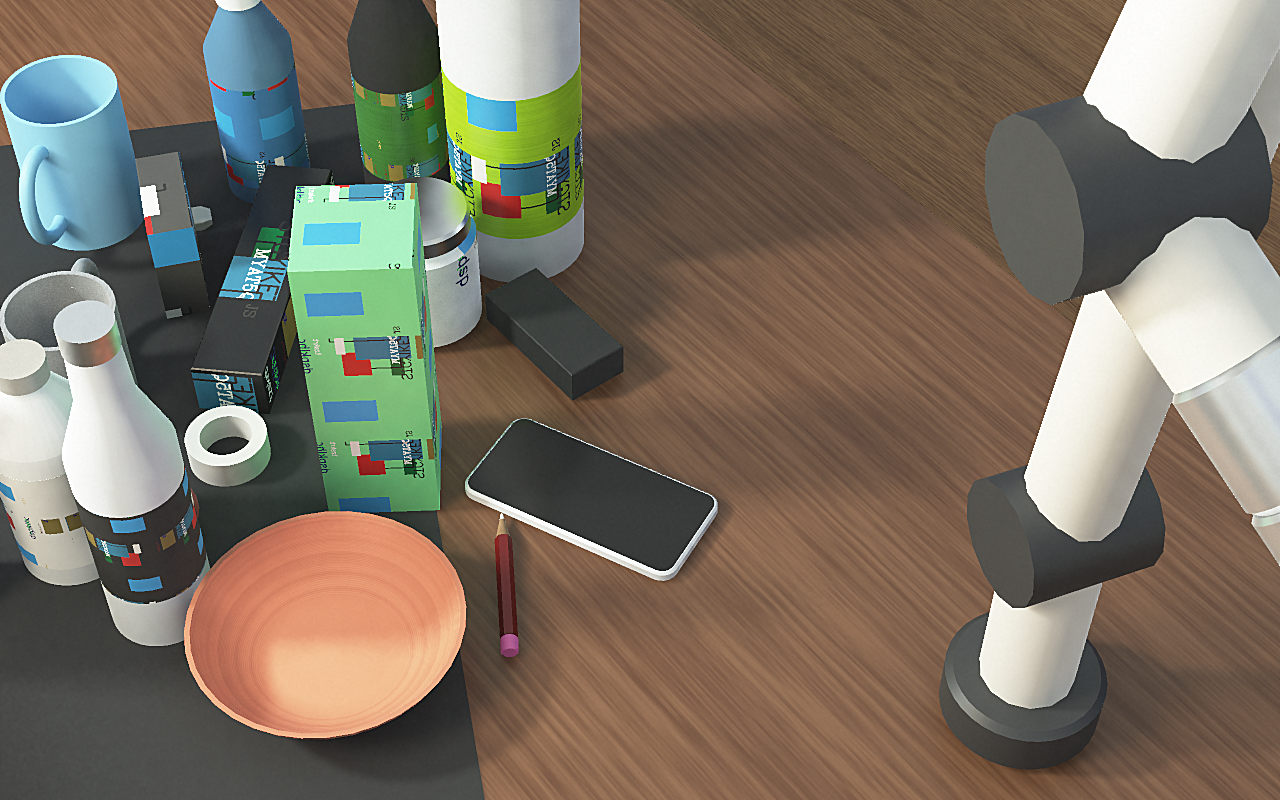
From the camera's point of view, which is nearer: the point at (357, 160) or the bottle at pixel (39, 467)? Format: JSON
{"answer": "bottle at pixel (39, 467)"}
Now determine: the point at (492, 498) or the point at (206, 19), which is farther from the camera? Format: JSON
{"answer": "point at (206, 19)"}
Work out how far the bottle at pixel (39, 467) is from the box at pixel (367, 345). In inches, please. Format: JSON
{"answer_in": 7.5}
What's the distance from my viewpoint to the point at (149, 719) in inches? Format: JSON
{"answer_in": 43.0}
